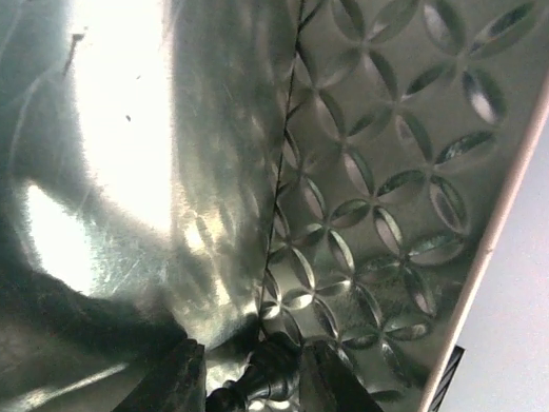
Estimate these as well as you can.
Looking at this photo, what's the depth of point (212,52)? Tell me briefly.
Answer: 7.5 cm.
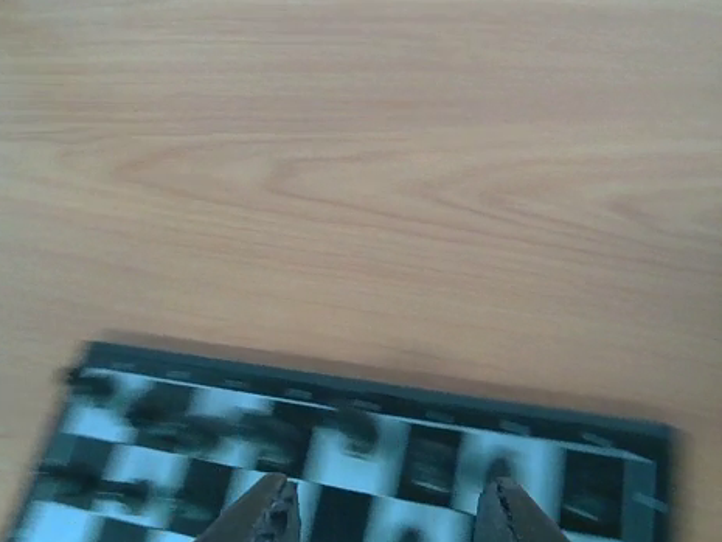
Looking at this photo, what's the depth of point (508,503)? Tell me briefly.
Answer: 7.9 cm.
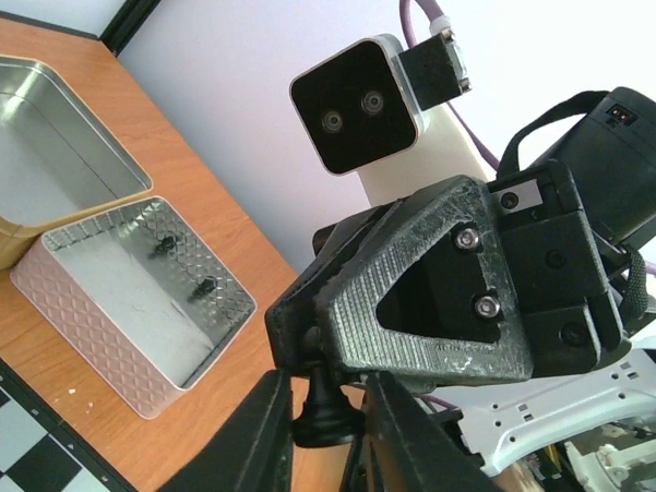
Looking at this photo, what's the depth of point (463,435)? Tell me briefly.
Answer: 44.1 cm.
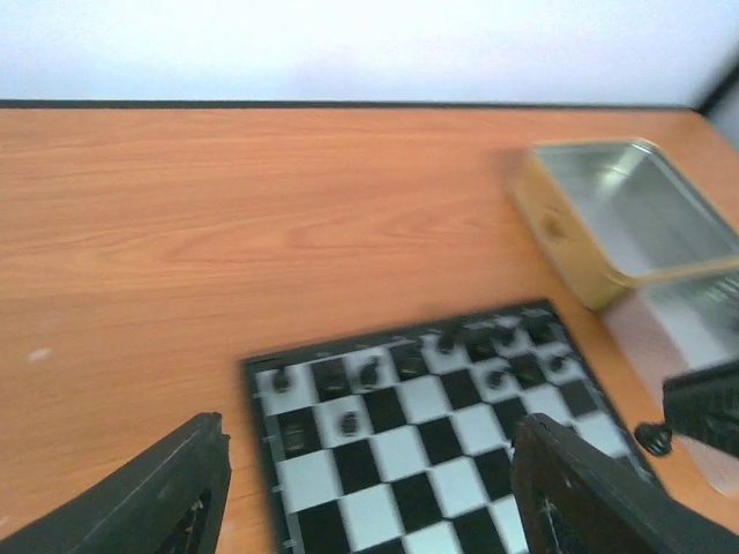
Looking at this photo, what's the depth of point (484,511)? Tell me briefly.
Answer: 29.6 cm.
